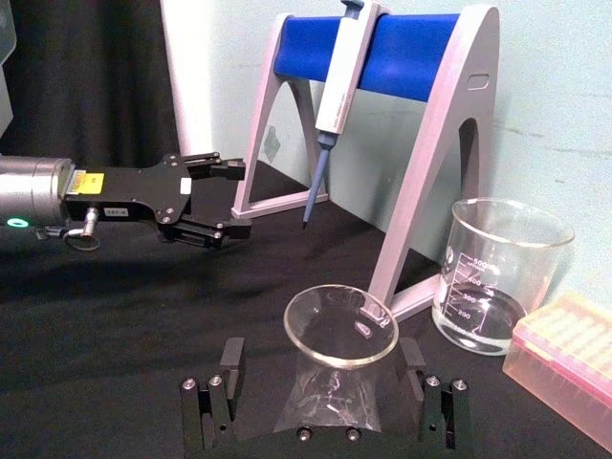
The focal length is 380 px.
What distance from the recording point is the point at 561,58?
31.1 cm

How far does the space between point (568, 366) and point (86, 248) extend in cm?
39.2

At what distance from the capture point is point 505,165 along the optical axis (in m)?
0.374

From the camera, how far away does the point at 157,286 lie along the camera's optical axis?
1.332 ft

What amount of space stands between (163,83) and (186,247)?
2.006 ft

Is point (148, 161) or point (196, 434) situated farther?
point (148, 161)

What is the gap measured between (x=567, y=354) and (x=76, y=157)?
96.3cm

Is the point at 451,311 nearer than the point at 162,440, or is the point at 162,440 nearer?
the point at 162,440

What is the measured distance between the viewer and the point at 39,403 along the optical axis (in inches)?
10.88

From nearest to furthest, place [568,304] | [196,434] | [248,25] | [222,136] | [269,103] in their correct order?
[196,434], [568,304], [269,103], [248,25], [222,136]

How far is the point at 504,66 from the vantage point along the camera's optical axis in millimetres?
352

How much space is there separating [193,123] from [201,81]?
0.360ft

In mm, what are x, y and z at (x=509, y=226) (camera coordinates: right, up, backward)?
(191, 3, -347)

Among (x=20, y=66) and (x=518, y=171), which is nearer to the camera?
(x=518, y=171)

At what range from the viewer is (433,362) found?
32.6 cm

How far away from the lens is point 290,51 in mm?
462

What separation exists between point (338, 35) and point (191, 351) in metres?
0.314

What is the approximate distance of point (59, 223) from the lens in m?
0.302

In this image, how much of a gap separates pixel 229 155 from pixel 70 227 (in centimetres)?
67.2

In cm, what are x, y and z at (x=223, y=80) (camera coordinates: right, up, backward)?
(-19.1, 35.4, -89.1)

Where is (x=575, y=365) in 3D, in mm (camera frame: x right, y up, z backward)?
(195, -98, -267)

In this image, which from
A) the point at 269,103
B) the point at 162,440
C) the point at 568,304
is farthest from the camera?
the point at 269,103

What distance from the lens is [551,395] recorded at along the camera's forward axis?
286 mm
